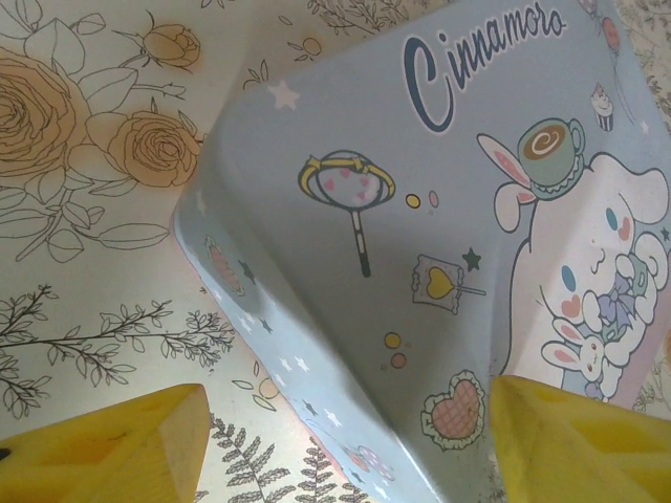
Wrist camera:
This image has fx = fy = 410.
Of the two, point (x=382, y=238) and point (x=47, y=326), which is closest to the camera? -> point (x=382, y=238)
closer one? point (x=606, y=298) / point (x=441, y=66) -> point (x=441, y=66)
So how far away from us is the pale blue tin at pixel (x=346, y=210) in this picture? In metres, please. Roughly is fine. -> 0.08
How much distance separates the camera from point (x=29, y=189)? In metres, please. Roughly is fine. -> 0.12
Please report the distance between the lens and point (x=582, y=196). In metres, please. Roughly is fine. -> 0.13
Does point (x=21, y=89) fall at a range of less than 0.06 m from the camera? Answer yes or no. -> No
How far is point (x=441, y=66) located from point (x=606, y=298)? In metres, please. Roughly is fine. -> 0.09
